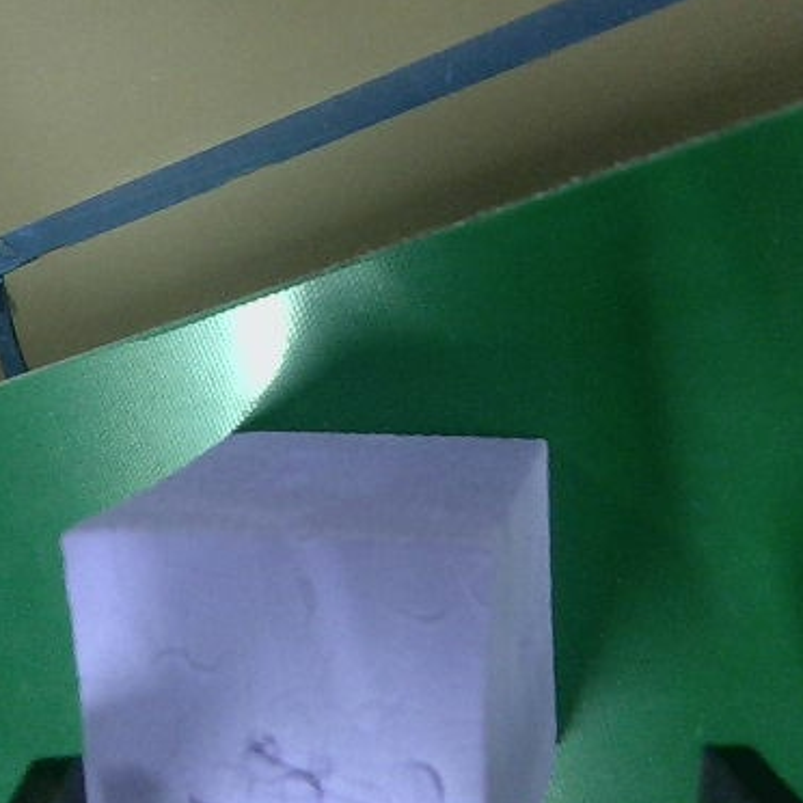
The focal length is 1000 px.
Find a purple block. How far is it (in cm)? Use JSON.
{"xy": [314, 618], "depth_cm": 13.0}
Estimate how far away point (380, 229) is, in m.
0.24
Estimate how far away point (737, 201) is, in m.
0.16
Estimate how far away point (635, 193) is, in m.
0.16
